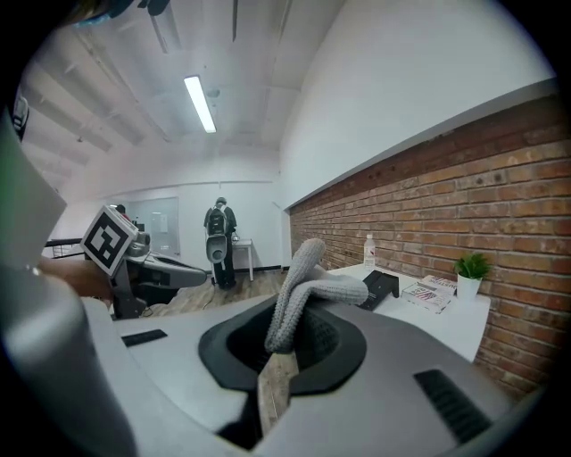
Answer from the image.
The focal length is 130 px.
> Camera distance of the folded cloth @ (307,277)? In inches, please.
3.9 in from the camera.
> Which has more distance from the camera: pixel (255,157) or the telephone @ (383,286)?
Pixel (255,157) is the more distant one.
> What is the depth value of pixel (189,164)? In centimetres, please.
Maybe 268.1 cm.
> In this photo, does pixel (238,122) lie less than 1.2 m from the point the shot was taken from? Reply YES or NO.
NO
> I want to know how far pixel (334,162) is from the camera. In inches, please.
Around 40.9 in.
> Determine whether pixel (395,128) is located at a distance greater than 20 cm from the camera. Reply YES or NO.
YES
